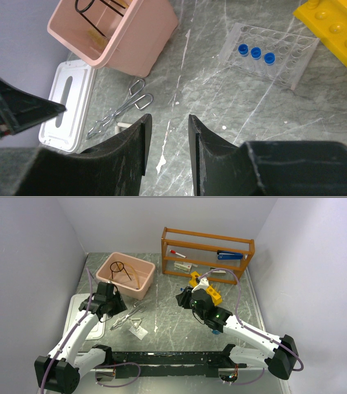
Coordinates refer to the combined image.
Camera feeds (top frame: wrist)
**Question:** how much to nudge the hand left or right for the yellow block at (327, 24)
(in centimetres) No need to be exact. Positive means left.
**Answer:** -24

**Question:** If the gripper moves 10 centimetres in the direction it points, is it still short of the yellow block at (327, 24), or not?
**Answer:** Yep.

